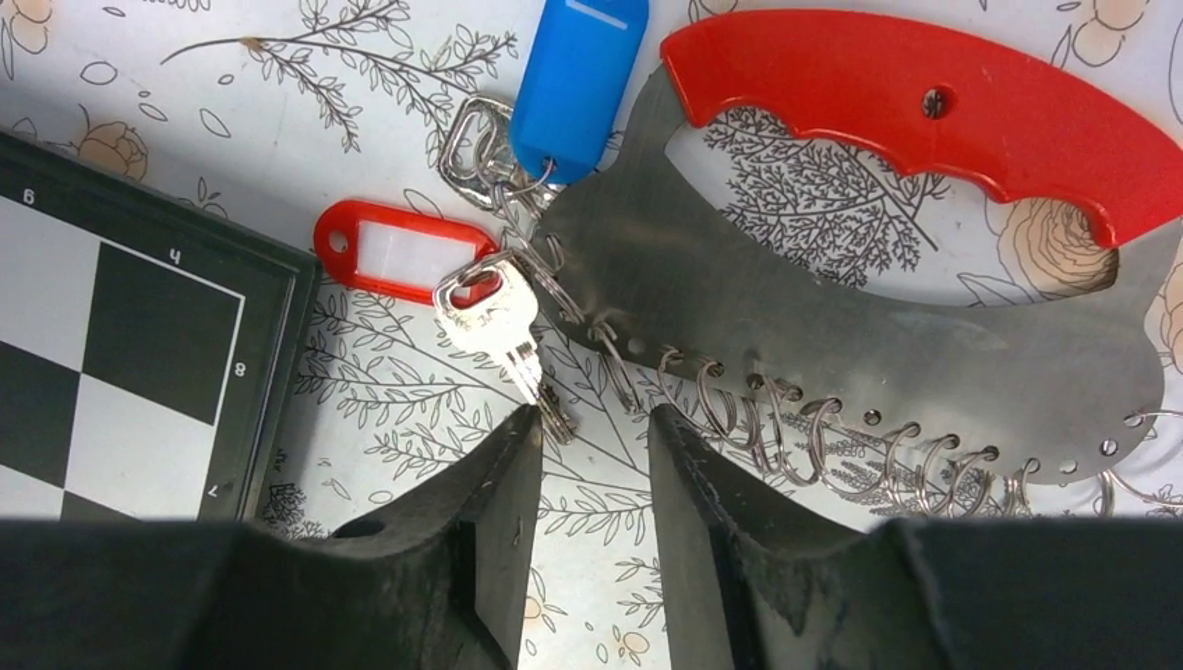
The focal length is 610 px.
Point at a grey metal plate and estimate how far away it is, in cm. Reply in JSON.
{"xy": [1024, 377], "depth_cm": 14.4}
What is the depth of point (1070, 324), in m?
0.14
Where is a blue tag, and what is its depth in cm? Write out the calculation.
Pixel: (589, 35)
Edges: (526, 68), (620, 98)
Apparent span = sqrt((620 - 526)**2 + (98 - 68)**2) = 99 px
Real span ~ 2.2 cm
Depth = focal length * real span / apparent span = 610 * 2.2 / 99 = 13.6 cm
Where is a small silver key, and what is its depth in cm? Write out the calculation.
Pixel: (486, 327)
Edges: (466, 267), (555, 439)
Apparent span = sqrt((555 - 466)**2 + (439 - 267)**2) = 194 px
Real span ~ 5.1 cm
Depth = focal length * real span / apparent span = 610 * 5.1 / 194 = 16.0 cm
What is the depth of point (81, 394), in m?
0.15
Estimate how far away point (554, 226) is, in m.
0.15
